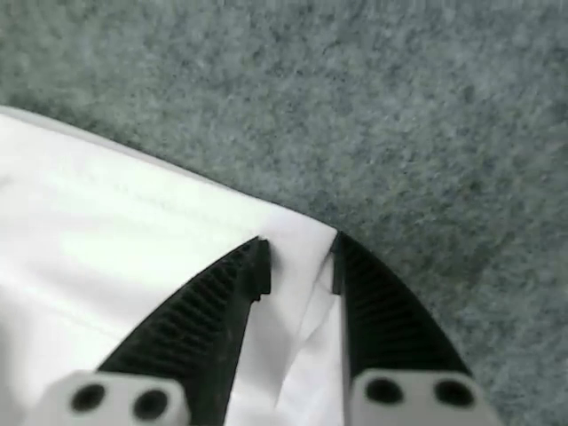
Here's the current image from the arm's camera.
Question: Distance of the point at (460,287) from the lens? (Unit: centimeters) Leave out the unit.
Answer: 12.8

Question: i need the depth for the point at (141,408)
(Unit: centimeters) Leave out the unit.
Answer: 7.2

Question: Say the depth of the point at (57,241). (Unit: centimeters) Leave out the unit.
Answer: 13.2

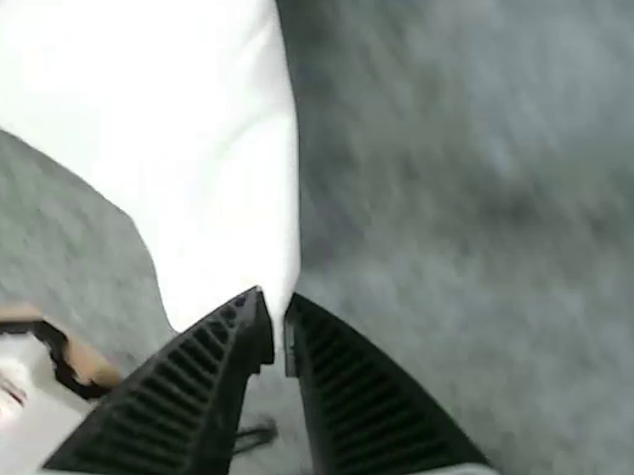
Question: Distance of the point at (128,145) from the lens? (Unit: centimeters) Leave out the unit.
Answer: 15.9

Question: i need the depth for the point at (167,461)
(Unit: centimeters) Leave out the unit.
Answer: 8.4

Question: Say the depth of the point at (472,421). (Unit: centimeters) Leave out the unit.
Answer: 20.9

